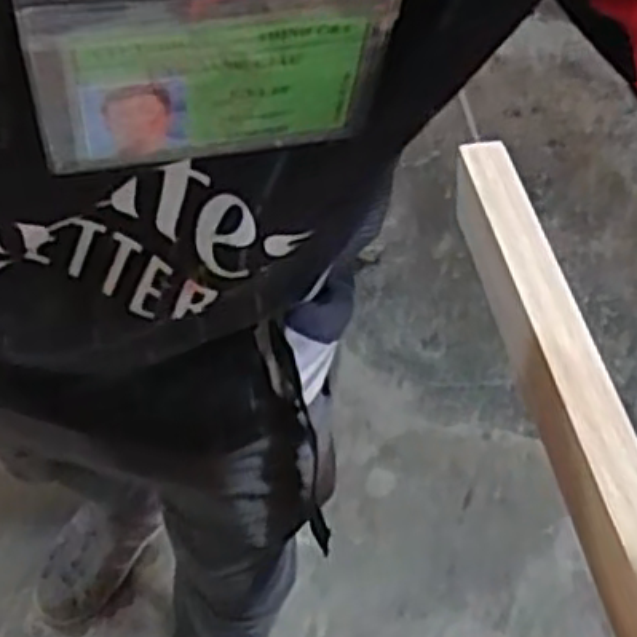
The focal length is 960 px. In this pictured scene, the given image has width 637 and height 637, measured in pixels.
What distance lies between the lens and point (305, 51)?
0.279 m

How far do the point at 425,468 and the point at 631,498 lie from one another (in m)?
1.008

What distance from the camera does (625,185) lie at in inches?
72.70

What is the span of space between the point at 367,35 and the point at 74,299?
221 millimetres

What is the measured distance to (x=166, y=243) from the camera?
1.313ft

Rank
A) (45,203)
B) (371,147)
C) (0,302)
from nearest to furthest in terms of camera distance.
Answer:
(371,147) → (45,203) → (0,302)

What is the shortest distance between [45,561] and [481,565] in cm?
62.1

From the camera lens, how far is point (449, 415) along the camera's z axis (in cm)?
152.4

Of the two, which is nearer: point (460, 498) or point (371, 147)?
point (371, 147)

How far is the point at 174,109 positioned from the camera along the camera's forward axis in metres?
0.288

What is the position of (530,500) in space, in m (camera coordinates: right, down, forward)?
(0.322, 0.276, 1.455)

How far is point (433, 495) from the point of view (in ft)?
4.730

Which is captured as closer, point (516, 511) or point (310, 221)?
point (310, 221)

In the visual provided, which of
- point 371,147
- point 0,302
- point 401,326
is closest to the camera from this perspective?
point 371,147

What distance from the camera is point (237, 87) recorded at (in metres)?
0.286

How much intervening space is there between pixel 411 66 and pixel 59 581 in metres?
1.170

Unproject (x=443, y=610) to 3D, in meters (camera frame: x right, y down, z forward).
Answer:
(0.176, 0.413, 1.348)

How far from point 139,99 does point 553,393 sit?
31.6 centimetres

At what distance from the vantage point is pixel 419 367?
1.570 metres

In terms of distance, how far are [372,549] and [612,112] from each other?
40.42 inches

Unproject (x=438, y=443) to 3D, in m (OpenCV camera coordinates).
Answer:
(0.186, 0.194, 1.492)

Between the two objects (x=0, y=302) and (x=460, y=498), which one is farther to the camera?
(x=460, y=498)

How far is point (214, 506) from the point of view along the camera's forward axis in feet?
2.363
